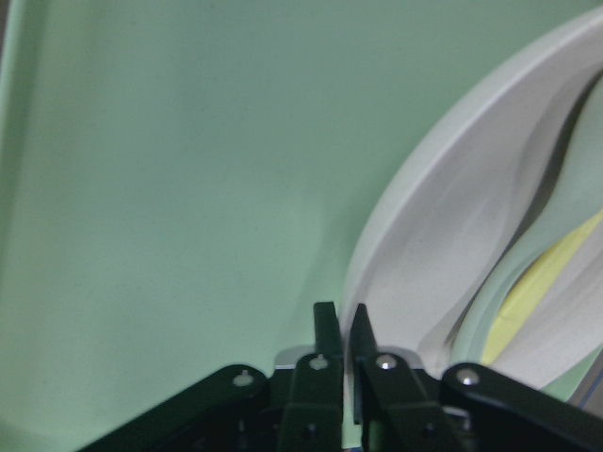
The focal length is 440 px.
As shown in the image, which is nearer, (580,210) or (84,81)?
(84,81)

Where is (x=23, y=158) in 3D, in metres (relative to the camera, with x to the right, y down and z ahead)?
(-0.087, -0.020, 0.133)

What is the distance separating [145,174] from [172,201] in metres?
0.014

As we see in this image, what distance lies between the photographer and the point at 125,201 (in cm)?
15.1

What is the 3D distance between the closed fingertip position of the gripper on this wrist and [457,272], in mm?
54

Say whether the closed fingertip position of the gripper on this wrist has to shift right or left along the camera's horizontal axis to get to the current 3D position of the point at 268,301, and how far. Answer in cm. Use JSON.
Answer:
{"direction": "left", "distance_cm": 2.9}

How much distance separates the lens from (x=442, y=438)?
0.256ft

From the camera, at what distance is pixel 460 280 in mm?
179

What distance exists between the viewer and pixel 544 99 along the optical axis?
138 millimetres

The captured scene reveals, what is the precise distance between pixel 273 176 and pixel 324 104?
0.033 m

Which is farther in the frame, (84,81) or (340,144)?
(340,144)

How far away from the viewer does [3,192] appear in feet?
0.442

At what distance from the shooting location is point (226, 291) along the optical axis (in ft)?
0.592

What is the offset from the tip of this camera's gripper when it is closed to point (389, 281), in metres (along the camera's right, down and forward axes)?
(0.018, -0.018, 0.003)

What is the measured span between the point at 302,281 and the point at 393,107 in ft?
0.267

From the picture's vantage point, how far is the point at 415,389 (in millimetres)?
99

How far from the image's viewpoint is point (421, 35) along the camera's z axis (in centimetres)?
17.0

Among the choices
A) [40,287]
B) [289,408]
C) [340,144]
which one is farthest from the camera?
[340,144]

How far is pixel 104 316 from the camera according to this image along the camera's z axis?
0.164 metres

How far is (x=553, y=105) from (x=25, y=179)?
169mm

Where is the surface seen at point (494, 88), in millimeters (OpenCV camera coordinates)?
(51, -38, 122)

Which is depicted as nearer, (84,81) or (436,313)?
(84,81)

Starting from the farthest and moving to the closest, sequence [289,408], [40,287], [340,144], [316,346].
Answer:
[340,144] > [40,287] > [316,346] > [289,408]

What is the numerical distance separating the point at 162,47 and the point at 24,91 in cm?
4.1

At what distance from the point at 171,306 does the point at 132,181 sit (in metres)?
0.054

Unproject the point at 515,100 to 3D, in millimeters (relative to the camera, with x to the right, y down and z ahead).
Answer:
(62, -37, 131)

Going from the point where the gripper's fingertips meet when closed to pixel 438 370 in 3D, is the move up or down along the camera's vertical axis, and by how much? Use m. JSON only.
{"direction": "down", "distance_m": 0.028}
